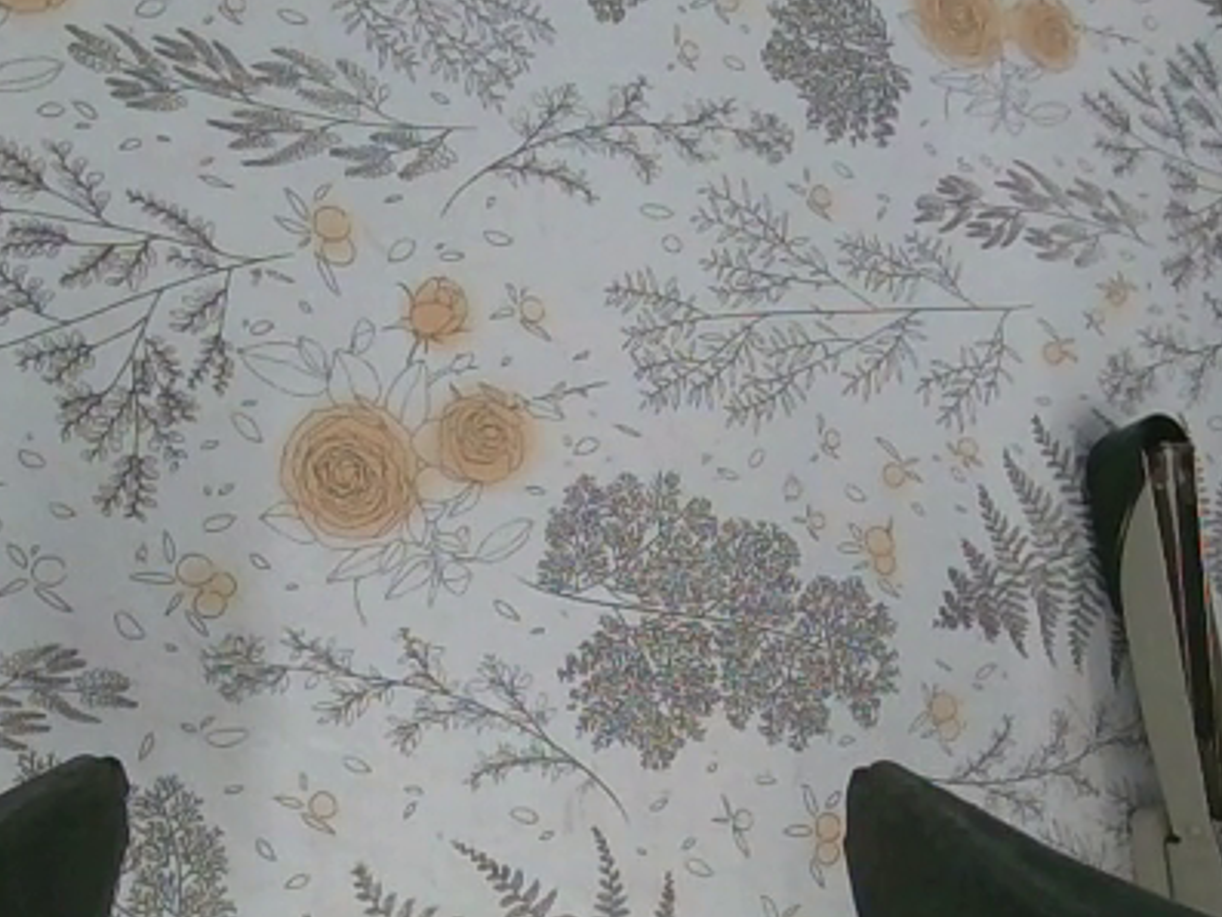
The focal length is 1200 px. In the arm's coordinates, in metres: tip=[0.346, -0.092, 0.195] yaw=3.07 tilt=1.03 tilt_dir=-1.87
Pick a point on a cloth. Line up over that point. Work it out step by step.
Cloth: at (463, 370)
Going straight down, the gripper lands at: (247, 773)
Error right in the image ~ 0.060 m
Error up in the image ~ 0.117 m
Image right, in the arm's axes = (cos(yaw), sin(yaw)) = (cos(3.07), sin(3.07)) = (-0.997, 0.072)
Image up, in the arm's axes = (-sin(yaw), cos(yaw)) = (-0.072, -0.997)
Move = error right * image right + error up * image up = 0.060 * (-0.997, 0.072) + 0.117 * (-0.072, -0.997) = (-0.068, -0.112) m
Goal = tip + move = (0.346, -0.092) + (-0.068, -0.112) = (0.278, -0.204) m
Distance to move = sqrt((-0.068)**2 + (-0.112)**2) = 0.131 m
Lined up before moving (within 0.02 m)? 0.131 >= 0.02, so no
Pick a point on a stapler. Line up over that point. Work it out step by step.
Stapler: at (1195, 853)
Going straight down, the gripper lands at: (247, 773)
Error right in the image ~ 0.319 m
Error up in the image ~ -0.028 m
Image right, in the arm's axes = (cos(yaw), sin(yaw)) = (cos(3.07), sin(3.07)) = (-0.997, 0.072)
Image up, in the arm's axes = (-sin(yaw), cos(yaw)) = (-0.072, -0.997)
Move = error right * image right + error up * image up = 0.319 * (-0.997, 0.072) + (-0.028) * (-0.072, -0.997) = (-0.316, 0.051) m
Goal = tip + move = (0.346, -0.092) + (-0.316, 0.051) = (0.030, -0.041) m
Distance to move = sqrt((-0.316)**2 + 0.051**2) = 0.320 m
Lined up before moving (within 0.02 m)? 0.320 >= 0.02, so no
